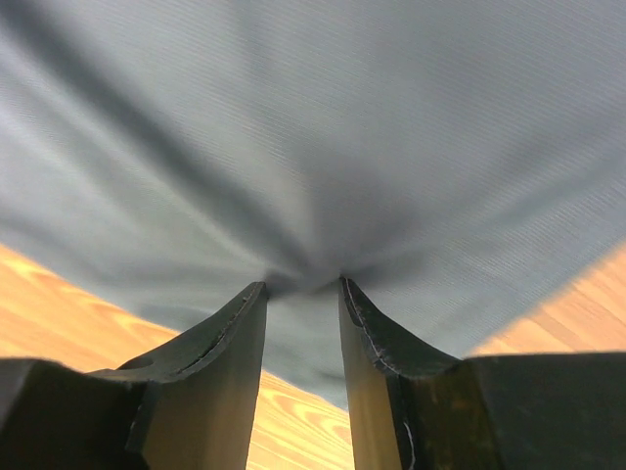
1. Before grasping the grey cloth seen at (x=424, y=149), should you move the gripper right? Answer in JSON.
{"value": true}
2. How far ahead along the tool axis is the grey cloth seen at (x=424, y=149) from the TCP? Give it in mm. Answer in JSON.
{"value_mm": 15}
